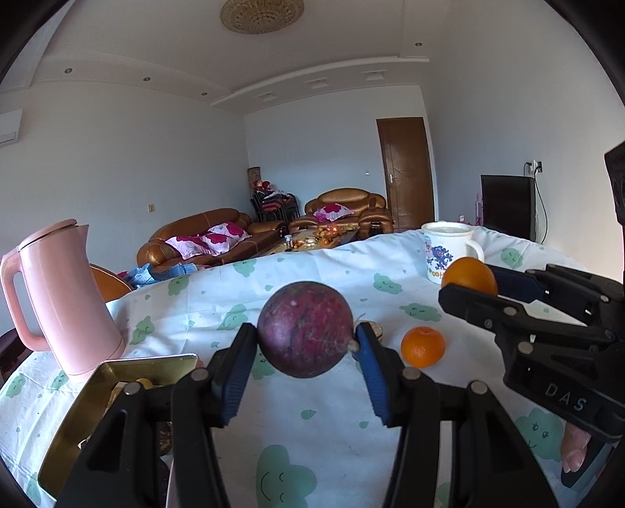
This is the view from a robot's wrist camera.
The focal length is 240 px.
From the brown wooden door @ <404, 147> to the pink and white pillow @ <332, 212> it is 192.4cm.
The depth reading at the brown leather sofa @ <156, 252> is 212.5cm.
